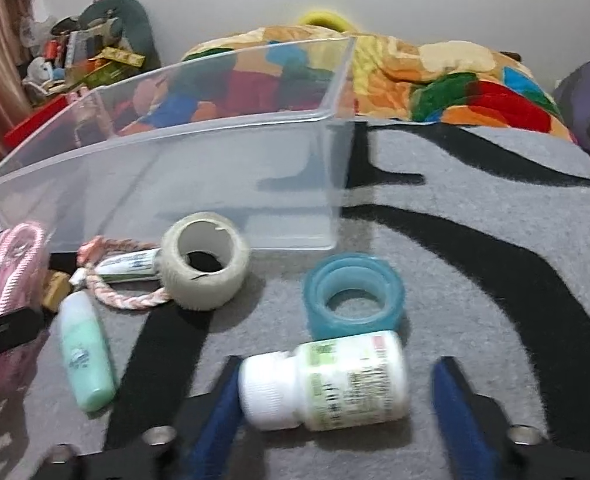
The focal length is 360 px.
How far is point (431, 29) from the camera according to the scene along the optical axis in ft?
4.465

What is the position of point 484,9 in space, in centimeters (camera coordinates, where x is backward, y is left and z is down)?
(-121.0, -79.2, -106.2)

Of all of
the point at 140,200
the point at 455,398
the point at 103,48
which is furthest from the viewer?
the point at 103,48

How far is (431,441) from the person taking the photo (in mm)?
99

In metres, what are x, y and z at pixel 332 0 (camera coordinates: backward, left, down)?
(-1.381, -0.135, -1.092)

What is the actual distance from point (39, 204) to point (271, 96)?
0.633 feet

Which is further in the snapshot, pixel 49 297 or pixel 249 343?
pixel 49 297

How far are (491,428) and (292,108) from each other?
270 mm

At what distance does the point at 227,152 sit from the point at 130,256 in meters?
0.081

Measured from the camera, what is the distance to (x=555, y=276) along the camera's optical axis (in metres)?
0.131

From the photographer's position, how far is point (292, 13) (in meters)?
1.459

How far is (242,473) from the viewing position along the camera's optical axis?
0.337ft

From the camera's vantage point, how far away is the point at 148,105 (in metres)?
0.302

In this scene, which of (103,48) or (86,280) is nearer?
(86,280)

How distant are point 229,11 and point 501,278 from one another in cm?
181.2

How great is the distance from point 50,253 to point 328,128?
0.228m

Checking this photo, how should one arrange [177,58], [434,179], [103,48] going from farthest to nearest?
[177,58] > [103,48] > [434,179]

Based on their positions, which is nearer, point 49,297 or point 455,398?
point 455,398

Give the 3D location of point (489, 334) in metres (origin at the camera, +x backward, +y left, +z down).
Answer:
(-0.120, -0.074, 0.035)

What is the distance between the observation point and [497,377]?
0.352 ft

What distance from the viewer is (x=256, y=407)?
0.332 feet

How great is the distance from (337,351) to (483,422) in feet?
0.155

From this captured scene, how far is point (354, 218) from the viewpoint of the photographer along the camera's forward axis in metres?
0.189
